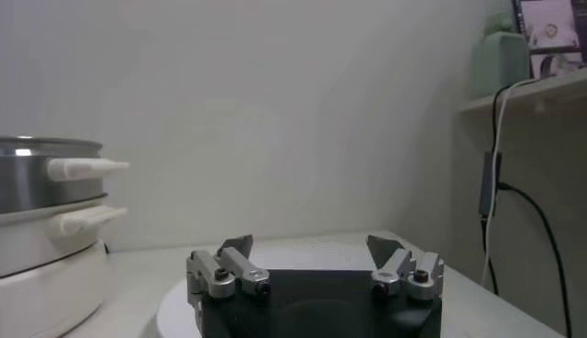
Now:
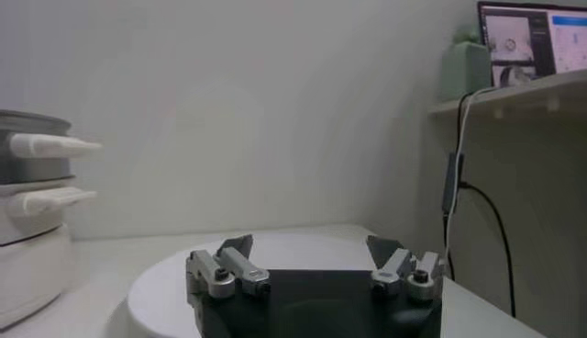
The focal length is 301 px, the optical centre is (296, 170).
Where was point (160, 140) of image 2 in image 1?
[187, 154]
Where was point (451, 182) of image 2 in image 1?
[488, 183]
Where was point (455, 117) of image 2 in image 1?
[490, 113]
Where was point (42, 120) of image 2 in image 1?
[75, 144]
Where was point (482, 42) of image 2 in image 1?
[518, 31]
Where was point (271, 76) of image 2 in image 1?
[292, 84]
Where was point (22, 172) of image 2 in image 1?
[59, 195]
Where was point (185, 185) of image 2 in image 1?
[213, 197]
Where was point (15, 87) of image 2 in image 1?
[56, 111]
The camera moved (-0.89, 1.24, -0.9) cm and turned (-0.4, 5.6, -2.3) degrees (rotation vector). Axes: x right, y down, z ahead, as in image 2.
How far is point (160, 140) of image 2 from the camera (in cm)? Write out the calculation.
In image 1: (187, 154)
Lens distortion: small
Corrected for the turn = (187, 154) rotated by (0.4, -5.6, 2.3) degrees = (153, 146)
Parallax in x = 153 − 160 = -7 px, too small to triangulate
Depth ≈ 65.2 cm
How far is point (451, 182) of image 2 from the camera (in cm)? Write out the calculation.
In image 1: (488, 183)
Lens distortion: small
Corrected for the turn = (488, 183) rotated by (0.4, -5.6, 2.3) degrees = (448, 187)
Parallax in y = 187 − 182 = 5 px, too small to triangulate
Depth ≈ 66.3 cm
